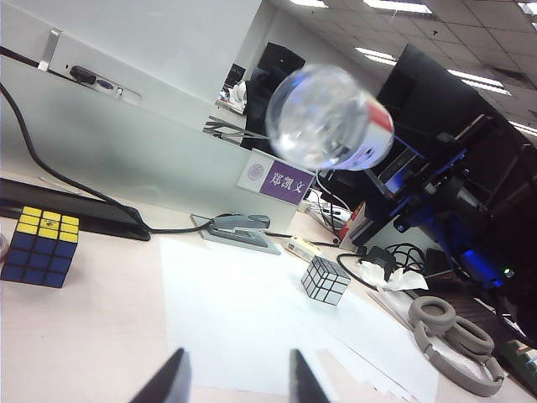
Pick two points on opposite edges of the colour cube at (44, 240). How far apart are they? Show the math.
Actual size ≈ 7.8 cm
Endpoints: (31, 283), (53, 212)
Size in the image = sqrt((53 - 31)^2 + (283 - 212)^2) = 74 px
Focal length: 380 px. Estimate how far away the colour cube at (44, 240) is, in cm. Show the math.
Depth = focal length * actual size / size in the image = 380 * 7.8 / 74 = 40.1 cm
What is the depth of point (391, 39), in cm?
628.0
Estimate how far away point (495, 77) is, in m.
5.667
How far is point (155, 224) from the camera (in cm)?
65.9
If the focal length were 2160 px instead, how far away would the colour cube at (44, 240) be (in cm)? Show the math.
Depth = focal length * actual size / size in the image = 2160 * 7.8 / 74 = 227.7 cm
